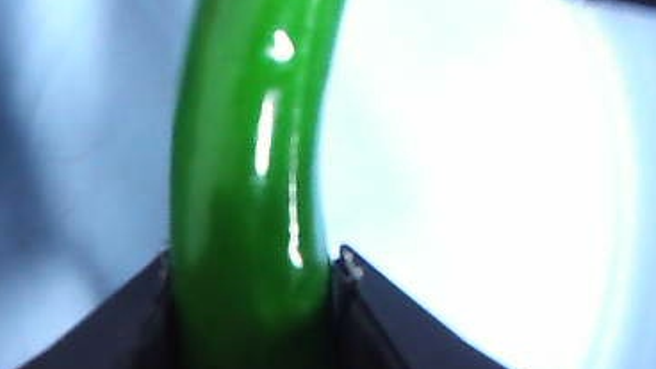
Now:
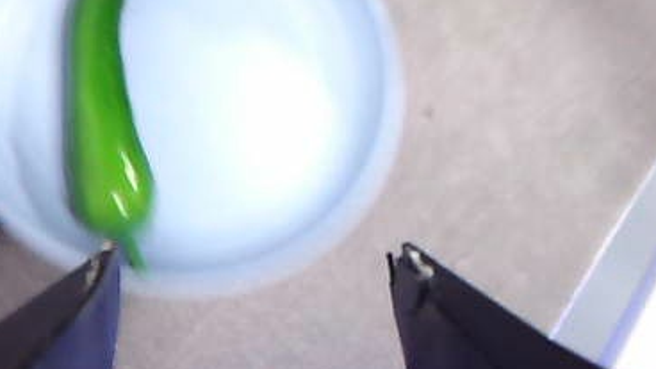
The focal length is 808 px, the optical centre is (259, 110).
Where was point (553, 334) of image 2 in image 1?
out of view
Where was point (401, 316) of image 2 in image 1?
on the gripper
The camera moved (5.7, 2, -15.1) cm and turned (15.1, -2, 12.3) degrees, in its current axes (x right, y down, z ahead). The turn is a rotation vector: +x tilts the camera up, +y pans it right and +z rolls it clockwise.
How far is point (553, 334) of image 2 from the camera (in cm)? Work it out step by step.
Same point in image 1: out of view, so can't triangulate
Depth ~ 44.5 cm
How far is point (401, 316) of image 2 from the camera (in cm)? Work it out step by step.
Same point in image 1: it moves with the camera, so can't triangulate
Depth ~ 12.2 cm
